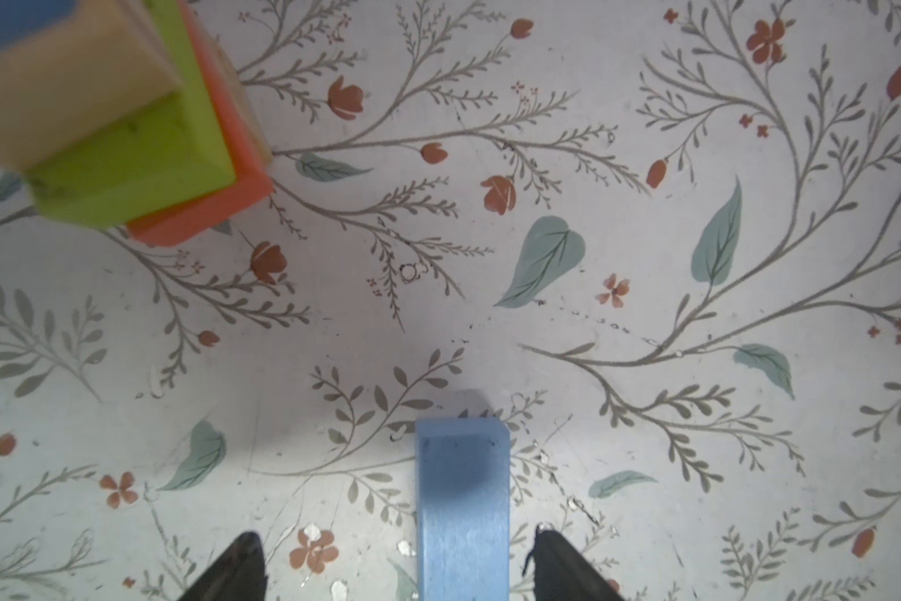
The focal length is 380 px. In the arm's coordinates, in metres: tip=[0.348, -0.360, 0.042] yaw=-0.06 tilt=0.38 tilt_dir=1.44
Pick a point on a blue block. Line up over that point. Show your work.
Blue block: pixel (462, 517)
Spot straight below the gripper: (398, 480)
Gap right in the image ≈ 0.020 m
Gap up in the image ≈ -0.005 m
Image right, in the arm's axes = (cos(yaw), sin(yaw)) = (cos(-0.06), sin(-0.06)) = (0.998, -0.060)
Image up, in the arm's axes = (-sin(yaw), cos(yaw)) = (0.060, 0.998)
Move = gap right × image right + gap up × image up = 0.020 × (0.998, -0.060) + (-0.005) × (0.060, 0.998) = (0.020, -0.006) m
Target = tip + move = (0.348, -0.360) + (0.020, -0.006) = (0.368, -0.366) m
Length of the move = √(0.020² + (-0.006)²) = 0.021 m
Already lined up (within 0.02 m)? 0.021 ≥ 0.02, so no
